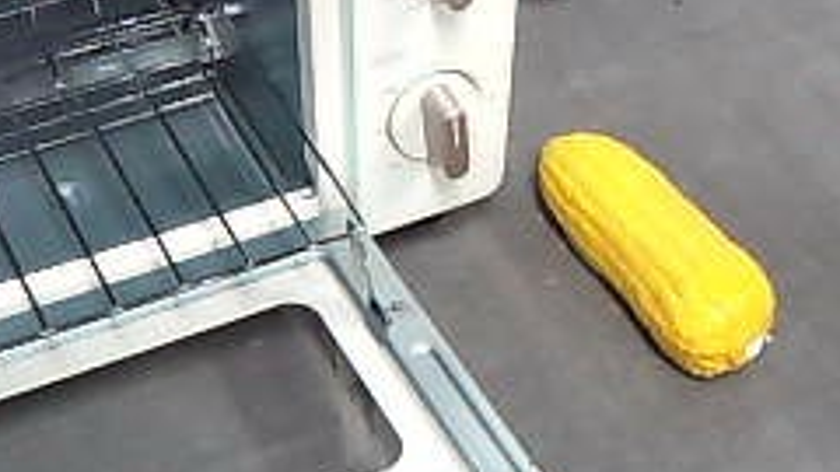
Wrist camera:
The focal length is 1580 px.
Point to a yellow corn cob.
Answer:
x=659, y=253
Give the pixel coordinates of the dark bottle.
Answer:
I'd need a view that shows the dark bottle, and this one doesn't.
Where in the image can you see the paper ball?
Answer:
I can't spot any paper ball.
